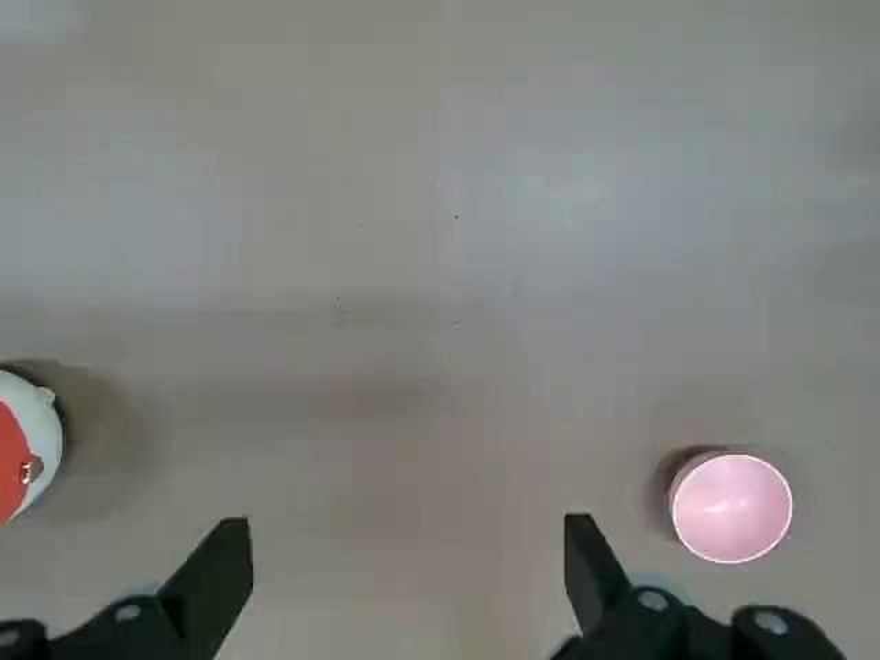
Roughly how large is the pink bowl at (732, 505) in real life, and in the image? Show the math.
Real span ~ 12.3 cm
Edge pixels: (670, 508), (792, 508)
Span in pixels = 792 - 670 = 122 px
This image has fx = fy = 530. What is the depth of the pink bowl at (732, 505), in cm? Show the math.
Distance from the camera = focal length * real span / span in pixels = 530 * 12.3 / 122 = 53.4 cm
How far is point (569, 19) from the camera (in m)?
0.533
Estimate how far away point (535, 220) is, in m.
0.565
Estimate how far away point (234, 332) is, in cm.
60.1
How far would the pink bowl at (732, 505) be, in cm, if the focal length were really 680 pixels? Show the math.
Distance from the camera = focal length * real span / span in pixels = 680 * 12.3 / 122 = 68.6 cm
